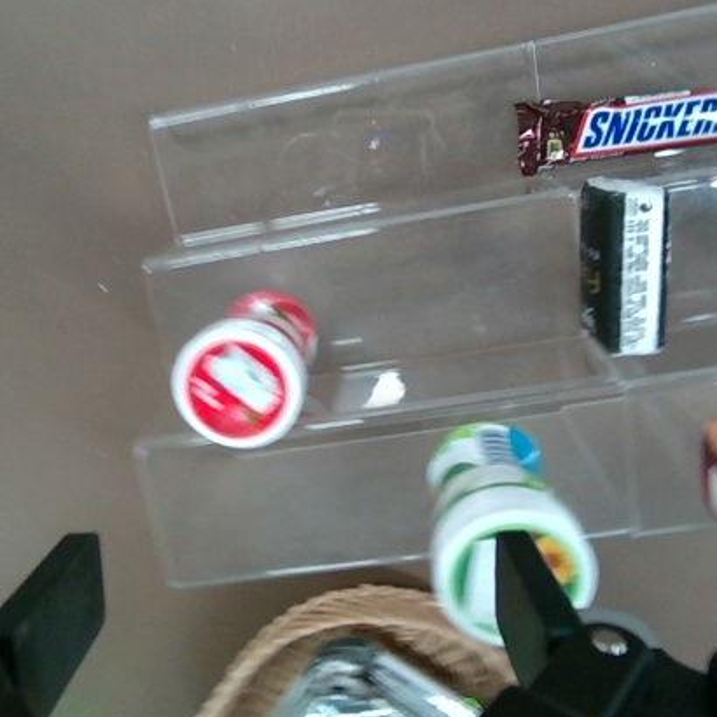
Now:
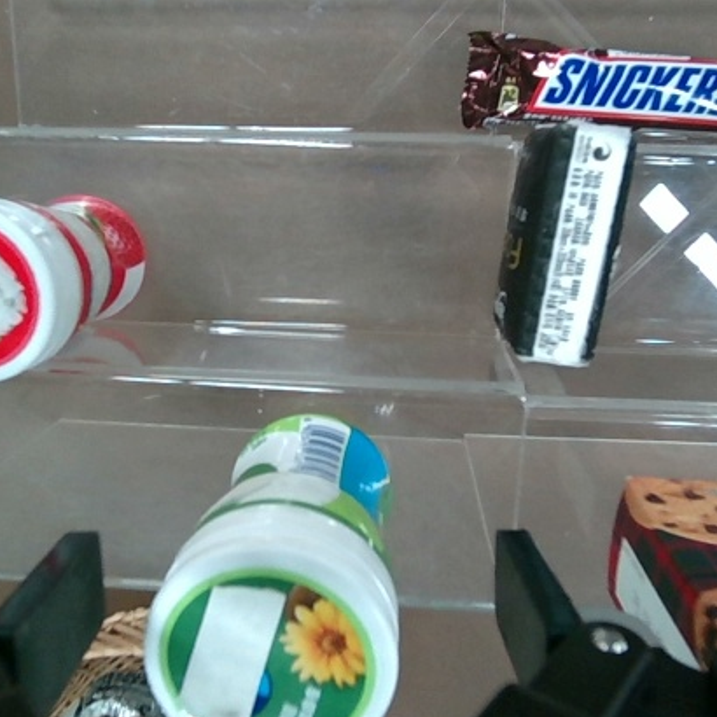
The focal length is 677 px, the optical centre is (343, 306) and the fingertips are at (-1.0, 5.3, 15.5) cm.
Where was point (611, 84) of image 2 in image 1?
[633, 125]
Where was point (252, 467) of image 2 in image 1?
[453, 466]
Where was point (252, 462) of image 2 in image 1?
[450, 463]
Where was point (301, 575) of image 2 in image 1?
[527, 525]
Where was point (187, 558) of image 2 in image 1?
[449, 531]
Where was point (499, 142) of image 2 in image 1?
[560, 194]
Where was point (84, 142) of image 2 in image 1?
[253, 255]
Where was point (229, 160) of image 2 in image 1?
[359, 245]
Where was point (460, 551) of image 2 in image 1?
[597, 495]
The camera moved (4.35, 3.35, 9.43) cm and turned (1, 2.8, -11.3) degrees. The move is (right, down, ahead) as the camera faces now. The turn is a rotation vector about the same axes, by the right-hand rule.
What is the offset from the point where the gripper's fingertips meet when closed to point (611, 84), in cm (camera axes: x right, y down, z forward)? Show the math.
Match in image 1: (633, 125)
Lens distortion: small
With the camera's turn undone = (633, 125) rotated by (-1, -2.8, 11.3) degrees = (622, 197)
Parallax in y = 197 - 84 = 113 px
Pixels from centre = 197 - 306 = -109 px
Depth = (focal length * move down - pixels from centre * move ahead) / parallax = (677 * 3.35 - (-109) * 9.43) / 113 = (2267.95 - (-1027.87)) / 113 = 3295.82 / 113 = 29.2 cm
Right of the camera = (x - centre x) * depth / focal length = (611 - 343) * 29.2 / 677 = 11.6 cm
Down from the camera = (y - centre y) * depth / focal length = (84 - 306) * 29.2 / 677 = -9.6 cm
Offset = (right, down, depth) - fingertips = (11.6, -9.6, 29.2) - (-1.0, 5.3, 15.5) = (12.6, -14.9, 13.7) cm
Between the fingers? no
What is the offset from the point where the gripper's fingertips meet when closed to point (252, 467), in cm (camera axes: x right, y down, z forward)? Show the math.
Match in image 1: (453, 466)
Lens distortion: small
With the camera's turn undone = (453, 466) rotated by (-1, -2.8, 11.3) degrees = (385, 493)
Parallax in x = 385 - 252 = 133 px
Pixels from centre = 385 - 343 = 42 px
Depth = (focal length * move right - pixels from centre * move ahead) / parallax = (677 * 4.35 - 42 * 9.43) / 133 = (2944.95 - 396.06) / 133 = 2548.89 / 133 = 19.2 cm
Right of the camera = (x - centre x) * depth / focal length = (252 - 343) * 19.2 / 677 = -2.6 cm
Down from the camera = (y - centre y) * depth / focal length = (467 - 306) * 19.2 / 677 = 4.6 cm
Offset = (right, down, depth) - fingertips = (-2.6, 4.6, 19.2) - (-1.0, 5.3, 15.5) = (-1.6, -0.7, 3.7) cm
Between the fingers? no
